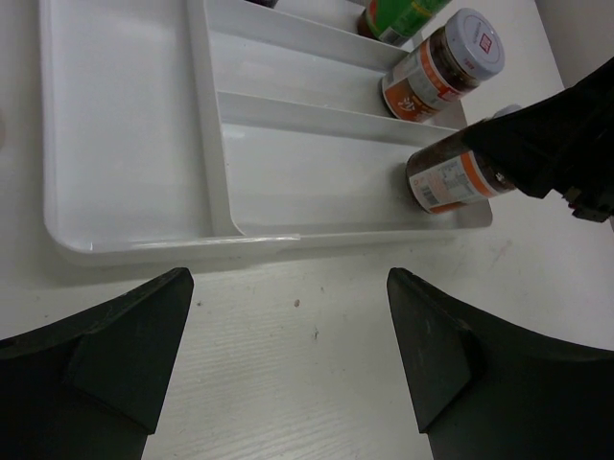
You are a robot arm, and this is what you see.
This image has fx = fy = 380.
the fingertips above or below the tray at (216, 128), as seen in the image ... below
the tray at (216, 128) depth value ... 23.7 cm
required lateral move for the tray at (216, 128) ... left
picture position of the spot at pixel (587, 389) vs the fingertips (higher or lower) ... lower
